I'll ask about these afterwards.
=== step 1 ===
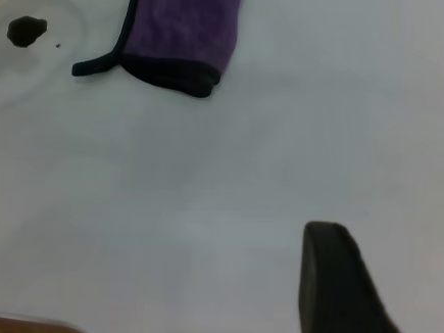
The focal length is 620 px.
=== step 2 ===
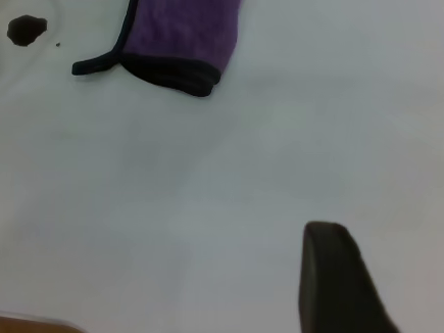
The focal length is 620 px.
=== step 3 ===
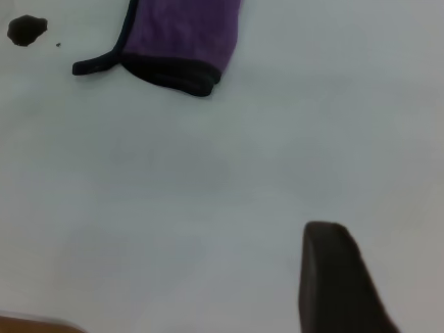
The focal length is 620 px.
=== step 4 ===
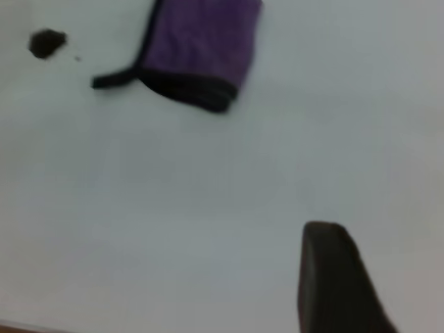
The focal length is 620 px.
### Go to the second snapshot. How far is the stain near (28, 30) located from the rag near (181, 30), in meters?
0.154 meters

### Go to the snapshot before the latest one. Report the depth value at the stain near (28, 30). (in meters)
0.612 meters

